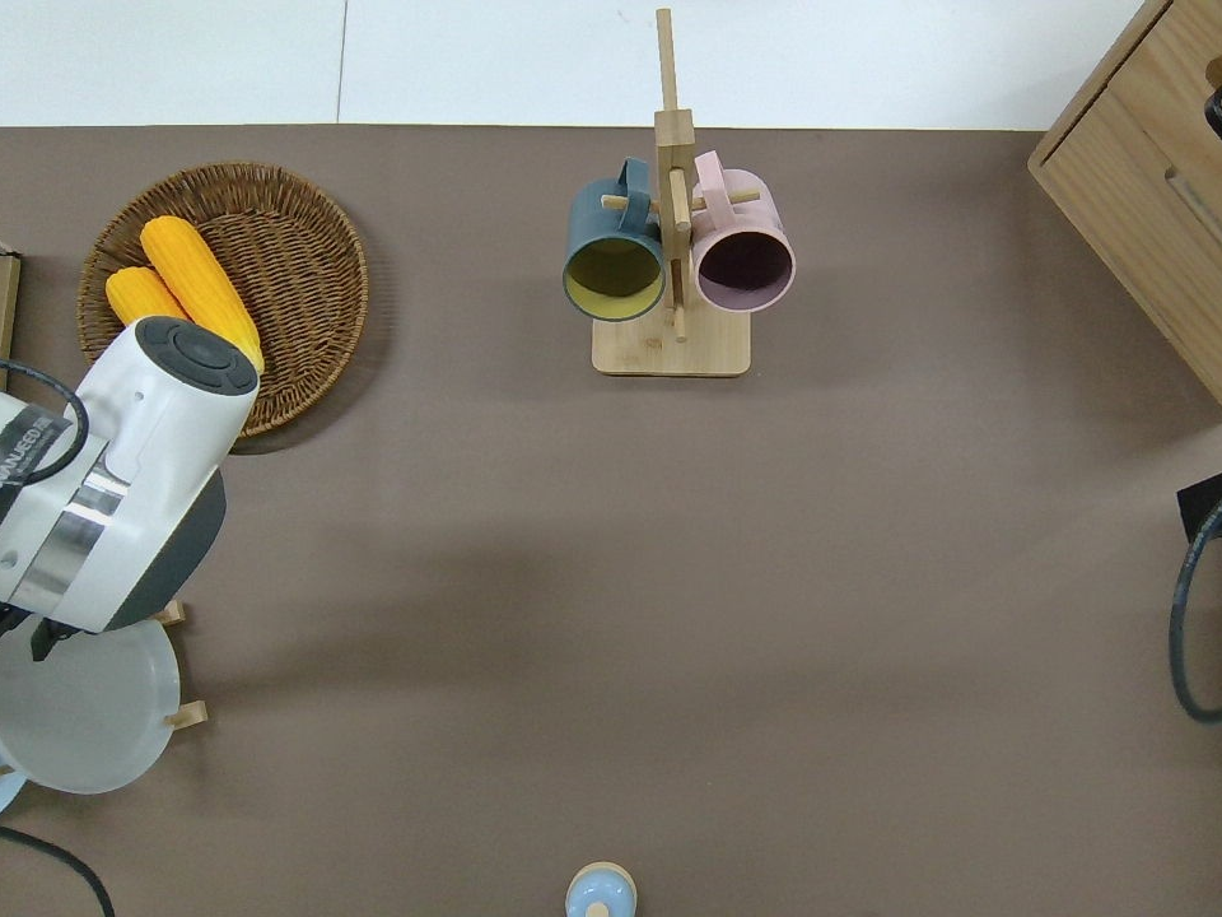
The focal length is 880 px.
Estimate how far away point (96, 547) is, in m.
0.44
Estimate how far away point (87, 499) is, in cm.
44.4
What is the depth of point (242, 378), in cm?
51.9
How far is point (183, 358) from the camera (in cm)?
49.3
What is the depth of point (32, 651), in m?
0.68
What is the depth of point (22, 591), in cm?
44.1
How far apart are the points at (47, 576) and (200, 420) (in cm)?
10.6
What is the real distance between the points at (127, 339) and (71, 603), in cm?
14.4
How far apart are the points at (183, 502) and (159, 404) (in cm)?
5.5
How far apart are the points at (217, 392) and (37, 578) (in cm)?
12.7
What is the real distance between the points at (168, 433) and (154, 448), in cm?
1.1
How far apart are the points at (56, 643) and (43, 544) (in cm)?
31.7
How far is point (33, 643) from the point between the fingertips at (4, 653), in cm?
1.9
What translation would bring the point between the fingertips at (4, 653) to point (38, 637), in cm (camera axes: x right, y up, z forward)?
2.2, 1.2, 0.5
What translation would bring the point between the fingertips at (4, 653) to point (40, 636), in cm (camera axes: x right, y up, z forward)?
2.5, 1.3, 0.3
